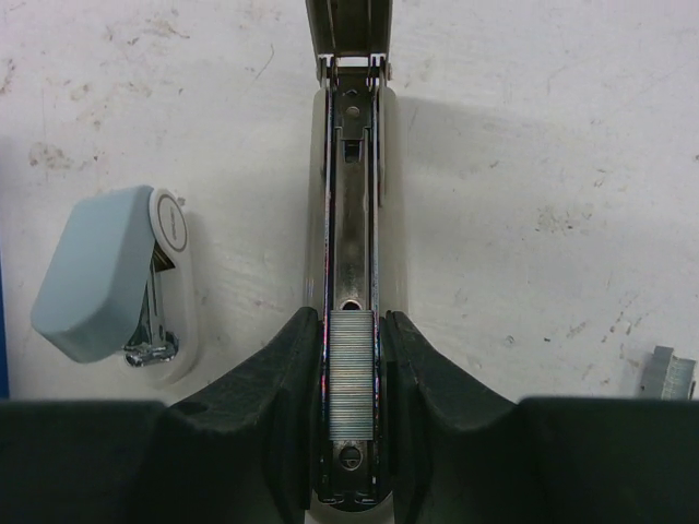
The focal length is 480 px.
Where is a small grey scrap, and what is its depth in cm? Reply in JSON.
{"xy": [668, 384], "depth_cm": 14.0}
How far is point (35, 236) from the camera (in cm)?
18.8
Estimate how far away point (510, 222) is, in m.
0.168
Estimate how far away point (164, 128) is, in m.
0.196
